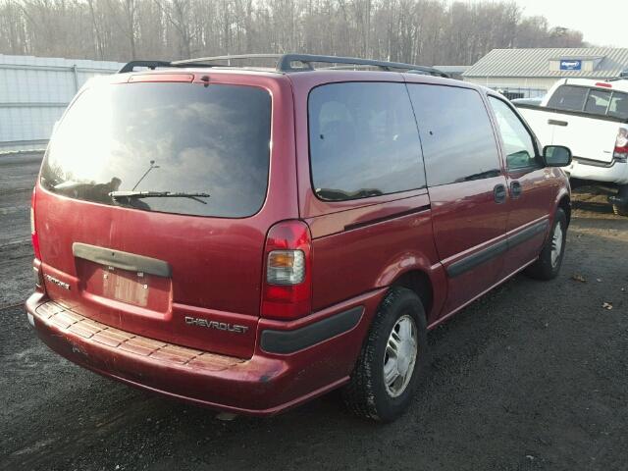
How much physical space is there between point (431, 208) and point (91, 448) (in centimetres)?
222

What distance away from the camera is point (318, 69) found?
2.91 meters

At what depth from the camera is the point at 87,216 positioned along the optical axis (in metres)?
2.80

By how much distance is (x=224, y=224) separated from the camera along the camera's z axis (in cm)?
245

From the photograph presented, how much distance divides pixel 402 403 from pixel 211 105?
1917 mm

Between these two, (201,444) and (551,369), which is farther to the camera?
(551,369)

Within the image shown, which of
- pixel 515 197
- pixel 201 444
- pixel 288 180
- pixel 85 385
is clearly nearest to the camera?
pixel 288 180

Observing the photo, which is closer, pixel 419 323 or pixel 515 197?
pixel 419 323

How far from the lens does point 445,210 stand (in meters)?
3.46

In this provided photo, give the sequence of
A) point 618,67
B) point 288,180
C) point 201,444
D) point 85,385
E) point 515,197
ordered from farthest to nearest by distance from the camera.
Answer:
point 618,67 > point 515,197 > point 85,385 > point 201,444 > point 288,180

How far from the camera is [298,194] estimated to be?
2.45 m

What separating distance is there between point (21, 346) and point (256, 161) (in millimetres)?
2558

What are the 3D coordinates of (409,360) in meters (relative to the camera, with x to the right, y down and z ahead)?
(0.55, 0.72, 3.29)

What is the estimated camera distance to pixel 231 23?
2398 inches

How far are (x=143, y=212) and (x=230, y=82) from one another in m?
0.72

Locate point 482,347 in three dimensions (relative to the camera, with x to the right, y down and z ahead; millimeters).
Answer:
(1227, 819, 4141)

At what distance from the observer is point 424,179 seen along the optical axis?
330 centimetres

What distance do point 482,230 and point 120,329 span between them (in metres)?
2.48

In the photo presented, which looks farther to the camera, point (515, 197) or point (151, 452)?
point (515, 197)

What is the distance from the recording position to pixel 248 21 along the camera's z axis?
60438 millimetres

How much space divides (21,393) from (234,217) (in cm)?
193

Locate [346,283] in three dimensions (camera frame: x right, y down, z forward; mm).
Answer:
(155, 225, 2684)

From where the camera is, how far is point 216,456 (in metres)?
2.80
